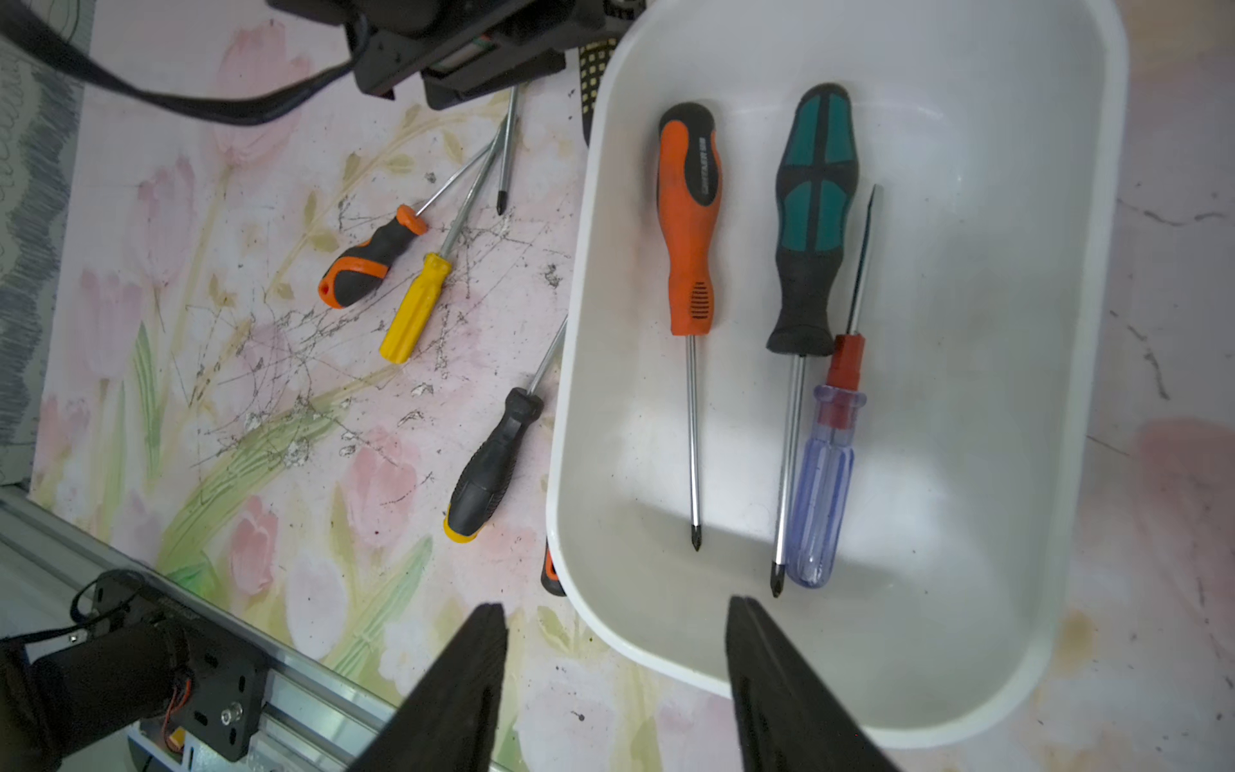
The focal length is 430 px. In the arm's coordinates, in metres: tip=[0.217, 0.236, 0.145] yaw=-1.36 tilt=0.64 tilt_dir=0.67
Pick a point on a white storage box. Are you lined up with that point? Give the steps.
White storage box: at (990, 402)
Going straight down, the gripper lands at: (692, 512)
Error right in the image ≈ 0.115 m
Error up in the image ≈ 0.049 m
Image right, in the arm's axes = (cos(yaw), sin(yaw)) = (cos(-1.36), sin(-1.36)) = (0.209, -0.978)
Image up, in the arm's axes = (-sin(yaw), cos(yaw)) = (0.978, 0.209)
Move = error right × image right + error up × image up = 0.115 × (0.209, -0.978) + 0.049 × (0.978, 0.209) = (0.072, -0.102) m
New position = tip + move = (0.217, 0.236) + (0.072, -0.102) = (0.289, 0.134) m
Distance to move = √(0.072² + (-0.102)²) = 0.125 m
Lined up (within 0.02 m)? 0.125 ≥ 0.02, so no
